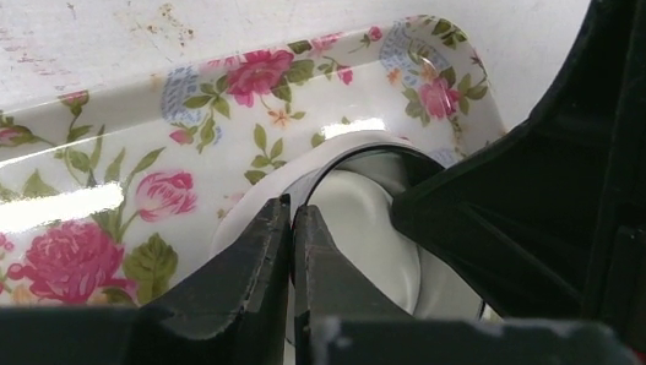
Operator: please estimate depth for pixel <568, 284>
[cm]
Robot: About 13 cm from the camera.
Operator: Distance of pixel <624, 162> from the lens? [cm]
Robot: Maybe 10 cm.
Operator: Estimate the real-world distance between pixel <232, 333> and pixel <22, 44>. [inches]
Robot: roughly 6 in
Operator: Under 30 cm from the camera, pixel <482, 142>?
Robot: Yes
